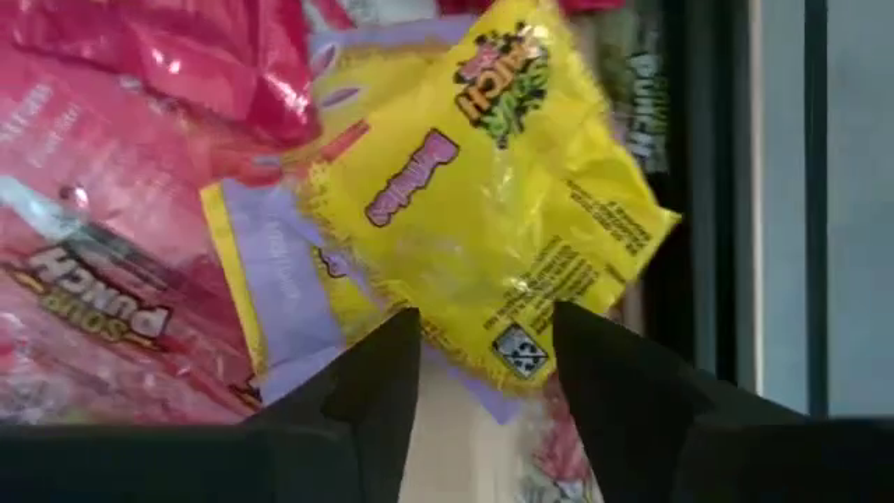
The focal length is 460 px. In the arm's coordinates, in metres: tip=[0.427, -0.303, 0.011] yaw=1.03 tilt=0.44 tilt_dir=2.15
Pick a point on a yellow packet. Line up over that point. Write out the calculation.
Yellow packet: at (488, 210)
Going straight down, the gripper lands at: (489, 328)
Offset right in the picture ~ -0.003 m
Offset up in the picture ~ 0.027 m
Picture right, in the arm's axes = (cos(yaw), sin(yaw)) = (cos(1.03), sin(1.03)) = (0.515, 0.857)
Picture up, in the arm's axes = (-sin(yaw), cos(yaw)) = (-0.857, 0.515)
Move = offset right * picture right + offset up * picture up = -0.003 * (0.515, 0.857) + 0.027 * (-0.857, 0.515) = (-0.025, 0.011) m
New position = tip + move = (0.427, -0.303) + (-0.025, 0.011) = (0.402, -0.292) m
Length of the move = sqrt((-0.025)**2 + 0.011**2) = 0.027 m
Lined up to begin with (within 0.02 m)? 0.027 >= 0.02, so no
